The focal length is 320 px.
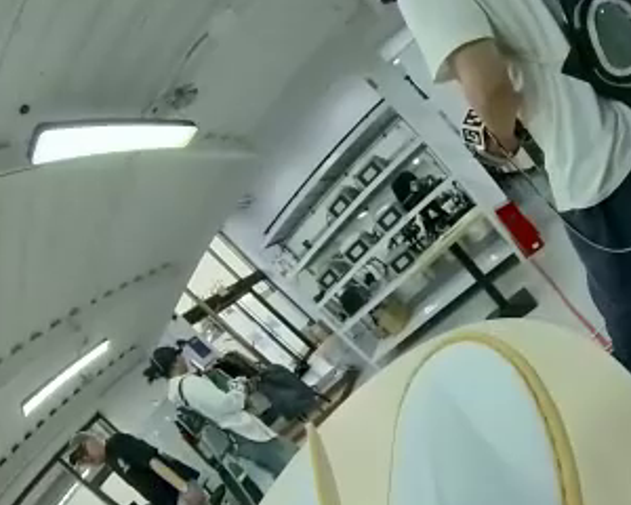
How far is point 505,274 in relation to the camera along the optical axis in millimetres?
2665

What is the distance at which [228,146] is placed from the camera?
141.92 inches

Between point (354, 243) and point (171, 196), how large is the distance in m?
2.03

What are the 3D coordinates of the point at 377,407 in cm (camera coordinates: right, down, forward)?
(11.9, 32.7, 62.1)

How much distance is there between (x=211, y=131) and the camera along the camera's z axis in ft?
11.11

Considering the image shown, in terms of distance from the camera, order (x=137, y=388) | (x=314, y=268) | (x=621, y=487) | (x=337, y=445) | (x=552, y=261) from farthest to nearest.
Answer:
1. (x=137, y=388)
2. (x=314, y=268)
3. (x=552, y=261)
4. (x=337, y=445)
5. (x=621, y=487)

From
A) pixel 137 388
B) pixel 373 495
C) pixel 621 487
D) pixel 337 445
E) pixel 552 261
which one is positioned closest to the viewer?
pixel 621 487

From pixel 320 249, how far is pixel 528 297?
7.138 ft

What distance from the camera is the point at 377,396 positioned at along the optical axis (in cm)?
67.0

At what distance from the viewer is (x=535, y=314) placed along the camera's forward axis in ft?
5.80

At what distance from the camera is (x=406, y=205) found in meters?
3.14

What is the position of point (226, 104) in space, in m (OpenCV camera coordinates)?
(-0.878, -1.399, 3.191)

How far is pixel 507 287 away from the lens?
7.981 feet

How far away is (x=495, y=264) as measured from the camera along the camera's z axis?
111.23 inches

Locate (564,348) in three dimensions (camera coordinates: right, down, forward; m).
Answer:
(0.289, 0.098, 0.284)

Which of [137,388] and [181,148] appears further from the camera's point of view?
[137,388]

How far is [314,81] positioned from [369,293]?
241.4 cm

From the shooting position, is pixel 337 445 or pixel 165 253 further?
pixel 165 253

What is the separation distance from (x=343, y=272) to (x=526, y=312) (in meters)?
2.04

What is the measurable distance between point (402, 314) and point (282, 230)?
5.256 ft

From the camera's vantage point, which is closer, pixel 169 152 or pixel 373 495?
pixel 373 495

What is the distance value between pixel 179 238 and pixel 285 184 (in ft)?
19.70

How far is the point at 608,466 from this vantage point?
0.13 meters
